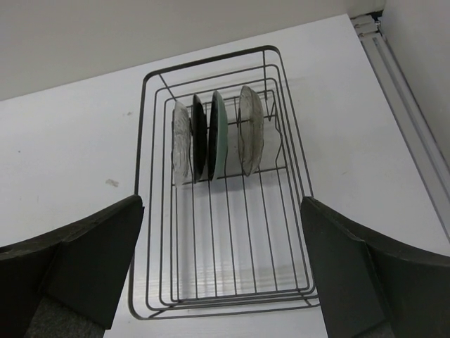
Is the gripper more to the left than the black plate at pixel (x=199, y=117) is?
No.
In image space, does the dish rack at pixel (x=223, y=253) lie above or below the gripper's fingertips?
Below.
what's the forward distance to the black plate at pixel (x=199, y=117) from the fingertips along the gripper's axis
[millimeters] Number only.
263
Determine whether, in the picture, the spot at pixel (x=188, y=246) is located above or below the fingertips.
Below.
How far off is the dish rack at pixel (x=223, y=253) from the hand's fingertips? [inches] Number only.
12.9
